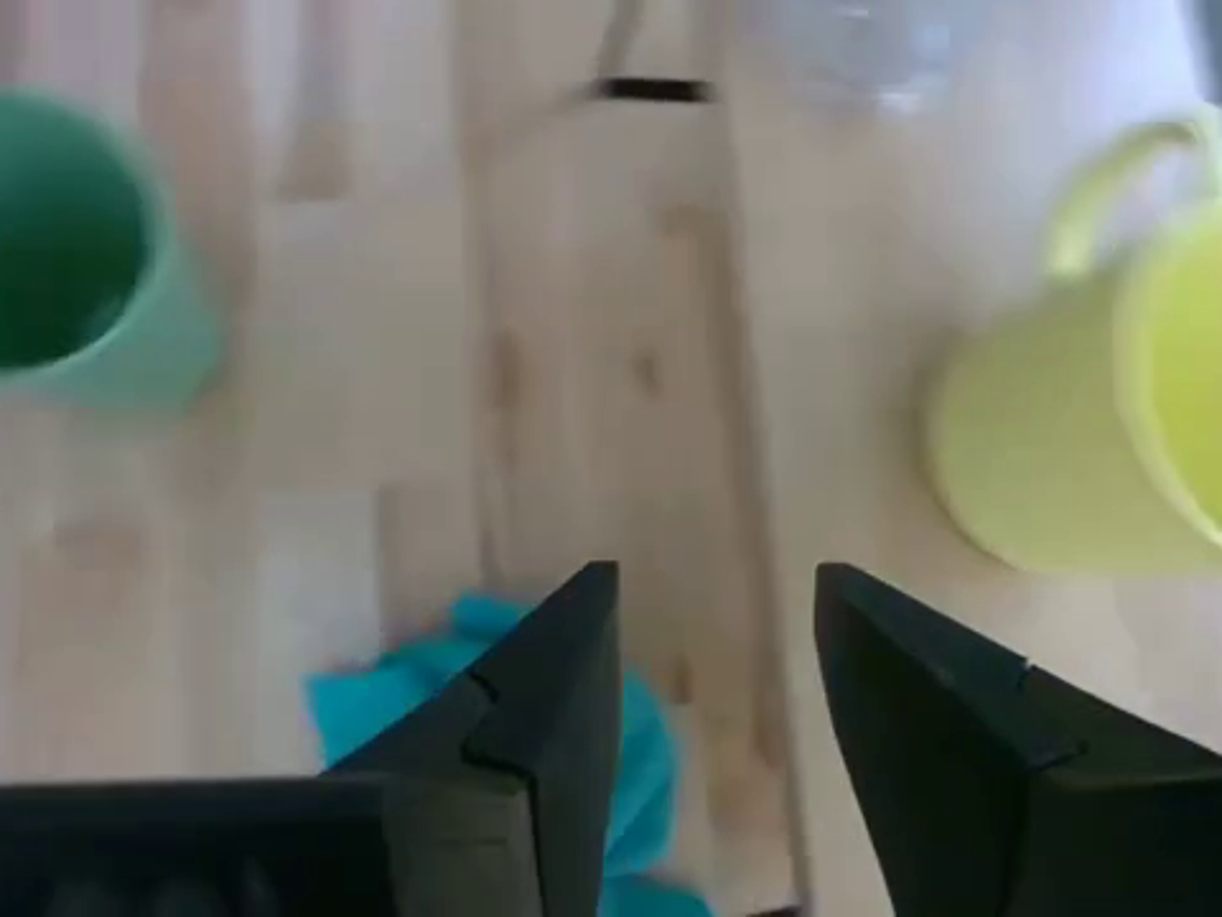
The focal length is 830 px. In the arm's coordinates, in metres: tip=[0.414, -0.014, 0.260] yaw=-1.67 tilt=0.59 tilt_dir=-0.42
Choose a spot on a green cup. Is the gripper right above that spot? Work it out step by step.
Green cup: at (21, 271)
Going straight down, the gripper lands at: (559, 611)
Gap right in the picture ≈ -0.201 m
Gap up in the picture ≈ 0.119 m
Picture right, in the arm's axes = (cos(yaw), sin(yaw)) = (cos(-1.67), sin(-1.67)) = (-0.099, -0.995)
Picture up, in the arm's axes = (-sin(yaw), cos(yaw)) = (0.995, -0.099)
Move = gap right × picture right + gap up × picture up = -0.201 × (-0.099, -0.995) + 0.119 × (0.995, -0.099) = (0.138, 0.188) m
Goal = tip + move = (0.414, -0.014) + (0.138, 0.188) = (0.552, 0.174) m
Length of the move = √(0.138² + 0.188²) = 0.233 m
Lined up (within 0.02 m)? 0.233 ≥ 0.02, so no
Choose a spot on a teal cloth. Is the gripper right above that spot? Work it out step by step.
Teal cloth: at (362, 701)
Going straight down, the gripper lands at: (559, 611)
Gap right in the picture ≈ -0.077 m
Gap up in the picture ≈ -0.034 m
Picture right, in the arm's axes = (cos(yaw), sin(yaw)) = (cos(-1.67), sin(-1.67)) = (-0.099, -0.995)
Picture up, in the arm's axes = (-sin(yaw), cos(yaw)) = (0.995, -0.099)
Move = gap right × picture right + gap up × picture up = -0.077 × (-0.099, -0.995) + (-0.034) × (0.995, -0.099) = (-0.026, 0.080) m
Goal = tip + move = (0.414, -0.014) + (-0.026, 0.080) = (0.388, 0.066) m
Length of the move = √((-0.026)² + 0.080²) = 0.084 m
Lined up (within 0.02 m)? 0.084 ≥ 0.02, so no
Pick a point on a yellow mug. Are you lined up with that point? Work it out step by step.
Yellow mug: at (1187, 424)
Going straight down, the gripper lands at: (559, 611)
Gap right in the picture ≈ 0.154 m
Gap up in the picture ≈ 0.049 m
Picture right, in the arm's axes = (cos(yaw), sin(yaw)) = (cos(-1.67), sin(-1.67)) = (-0.099, -0.995)
Picture up, in the arm's axes = (-sin(yaw), cos(yaw)) = (0.995, -0.099)
Move = gap right × picture right + gap up × picture up = 0.154 × (-0.099, -0.995) + 0.049 × (0.995, -0.099) = (0.034, -0.158) m
Goal = tip + move = (0.414, -0.014) + (0.034, -0.158) = (0.448, -0.172) m
Length of the move = √(0.034² + (-0.158)²) = 0.162 m
Lined up (within 0.02 m)? 0.162 ≥ 0.02, so no
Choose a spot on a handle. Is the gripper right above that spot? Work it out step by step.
Handle: at (1205, 131)
Going straight down, the gripper lands at: (559, 611)
Gap right in the picture ≈ 0.133 m
Gap up in the picture ≈ 0.113 m
Picture right, in the arm's axes = (cos(yaw), sin(yaw)) = (cos(-1.67), sin(-1.67)) = (-0.099, -0.995)
Picture up, in the arm's axes = (-sin(yaw), cos(yaw)) = (0.995, -0.099)
Move = gap right × picture right + gap up × picture up = 0.133 × (-0.099, -0.995) + 0.113 × (0.995, -0.099) = (0.099, -0.144) m
Goal = tip + move = (0.414, -0.014) + (0.099, -0.144) = (0.513, -0.158) m
Length of the move = √(0.099² + (-0.144)²) = 0.175 m
Lined up (within 0.02 m)? 0.175 ≥ 0.02, so no
